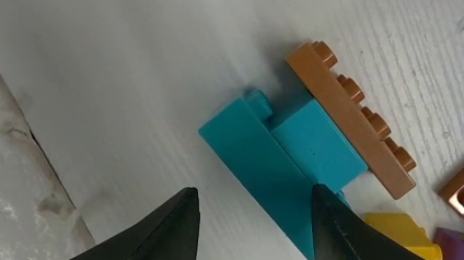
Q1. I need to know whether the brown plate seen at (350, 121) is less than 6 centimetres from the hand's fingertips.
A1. yep

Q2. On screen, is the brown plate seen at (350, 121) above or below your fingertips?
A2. above

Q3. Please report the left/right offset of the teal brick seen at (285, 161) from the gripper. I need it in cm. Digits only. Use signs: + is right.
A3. 1.0

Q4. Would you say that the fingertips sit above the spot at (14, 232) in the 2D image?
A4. yep

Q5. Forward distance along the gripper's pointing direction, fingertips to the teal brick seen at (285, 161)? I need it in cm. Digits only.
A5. 0.8

